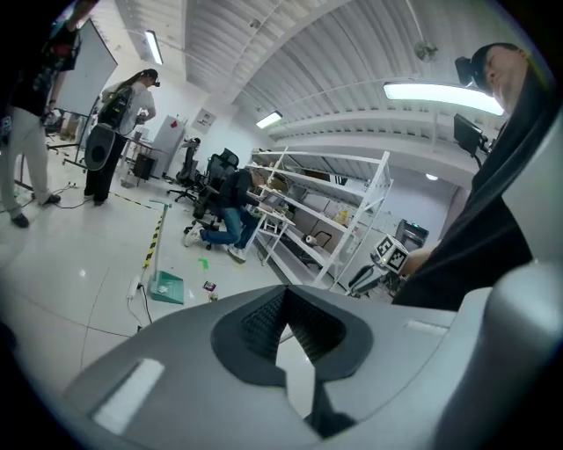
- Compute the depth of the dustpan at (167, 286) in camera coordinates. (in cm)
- 74.5 centimeters
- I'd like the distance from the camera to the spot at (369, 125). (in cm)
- 179.2 centimeters
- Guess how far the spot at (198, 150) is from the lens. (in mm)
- 3015 millimeters
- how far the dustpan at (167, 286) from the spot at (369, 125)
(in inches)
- 135.0 inches
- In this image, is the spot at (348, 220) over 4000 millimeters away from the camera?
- No
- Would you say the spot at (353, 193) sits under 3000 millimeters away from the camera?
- Yes
